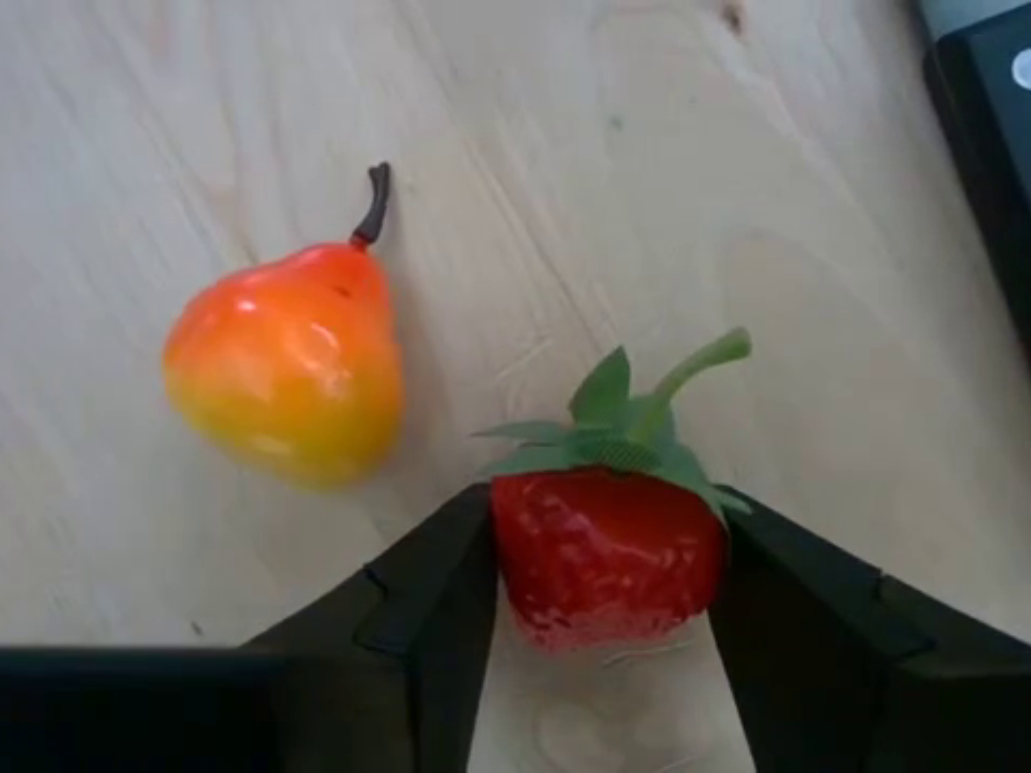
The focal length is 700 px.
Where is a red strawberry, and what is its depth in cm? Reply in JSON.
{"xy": [611, 557], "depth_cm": 8.5}
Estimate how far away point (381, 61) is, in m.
0.113
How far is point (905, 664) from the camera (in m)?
0.057
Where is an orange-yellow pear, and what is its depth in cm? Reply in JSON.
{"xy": [286, 374], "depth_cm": 8.7}
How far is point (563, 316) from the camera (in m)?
0.111
